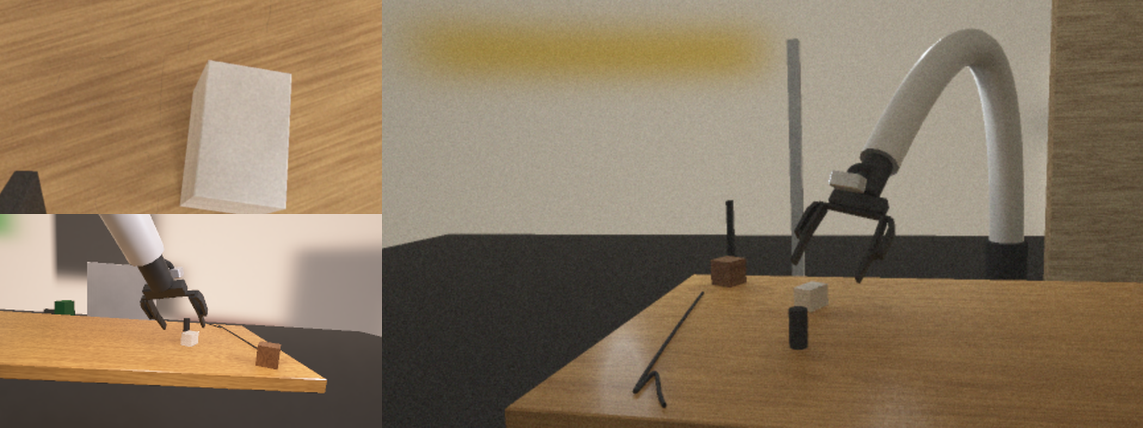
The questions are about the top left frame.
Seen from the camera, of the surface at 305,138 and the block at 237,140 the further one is the surface at 305,138.
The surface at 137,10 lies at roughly 20.2 cm from the camera.
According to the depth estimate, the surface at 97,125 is 18.3 cm from the camera.
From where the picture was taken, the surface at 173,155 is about 18.4 cm away.
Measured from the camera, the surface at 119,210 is 17.4 cm away.
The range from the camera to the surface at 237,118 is 15.6 cm.
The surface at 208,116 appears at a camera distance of 15.5 cm.
